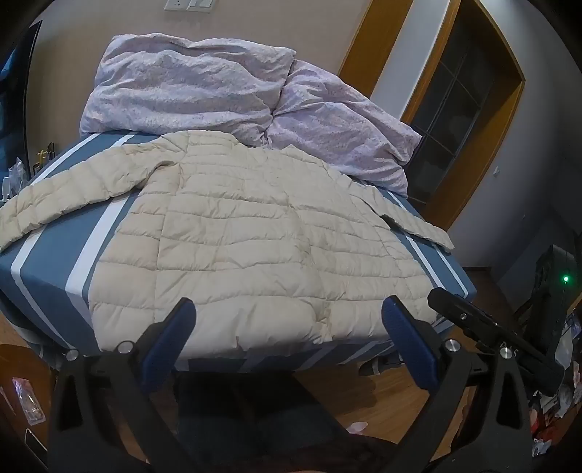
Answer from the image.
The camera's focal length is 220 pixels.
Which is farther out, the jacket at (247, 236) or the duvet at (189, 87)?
the duvet
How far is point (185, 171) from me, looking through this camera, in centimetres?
37.7 centimetres
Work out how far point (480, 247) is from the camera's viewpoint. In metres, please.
1.918 metres
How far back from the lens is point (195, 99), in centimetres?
50.4 centimetres
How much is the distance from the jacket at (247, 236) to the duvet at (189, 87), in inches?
20.7 inches
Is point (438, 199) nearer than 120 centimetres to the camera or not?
no
